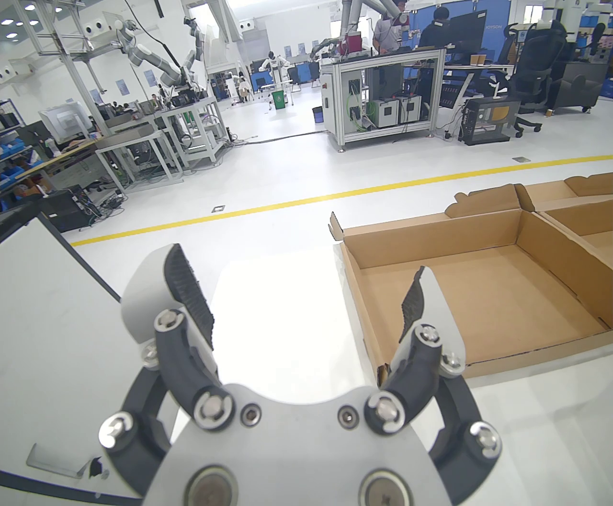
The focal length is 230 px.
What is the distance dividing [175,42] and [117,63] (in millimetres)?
1084

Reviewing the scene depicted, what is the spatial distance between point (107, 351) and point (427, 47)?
3730 millimetres

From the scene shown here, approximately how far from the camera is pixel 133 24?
2420mm

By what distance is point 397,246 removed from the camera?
1.307ft

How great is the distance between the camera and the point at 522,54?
216.8 centimetres

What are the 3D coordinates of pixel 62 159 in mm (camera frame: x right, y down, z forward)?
(-2967, -1214, 2652)

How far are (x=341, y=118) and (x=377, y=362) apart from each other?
122.56 inches

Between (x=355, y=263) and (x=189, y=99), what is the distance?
3954 millimetres

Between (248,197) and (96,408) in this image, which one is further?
(248,197)

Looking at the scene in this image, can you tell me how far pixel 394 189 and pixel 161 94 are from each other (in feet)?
11.707

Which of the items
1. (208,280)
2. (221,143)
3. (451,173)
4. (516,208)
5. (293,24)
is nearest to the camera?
(516,208)

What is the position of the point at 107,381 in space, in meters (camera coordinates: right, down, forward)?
(-0.385, 0.250, 0.432)

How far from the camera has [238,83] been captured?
235.97 inches

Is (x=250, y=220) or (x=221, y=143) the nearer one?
(x=250, y=220)

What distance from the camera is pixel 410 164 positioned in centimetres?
228.7

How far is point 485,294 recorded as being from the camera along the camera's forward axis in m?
0.325

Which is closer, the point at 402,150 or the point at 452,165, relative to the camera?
the point at 452,165

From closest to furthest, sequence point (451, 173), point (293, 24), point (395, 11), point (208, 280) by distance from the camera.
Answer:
point (208, 280)
point (451, 173)
point (395, 11)
point (293, 24)

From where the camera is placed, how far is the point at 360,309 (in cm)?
27.4

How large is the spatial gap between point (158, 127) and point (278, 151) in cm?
178.1

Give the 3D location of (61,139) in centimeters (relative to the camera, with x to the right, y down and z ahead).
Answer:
(-310.7, -152.4, 272.6)

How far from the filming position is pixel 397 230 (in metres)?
0.389

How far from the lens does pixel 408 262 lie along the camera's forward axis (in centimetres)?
40.6
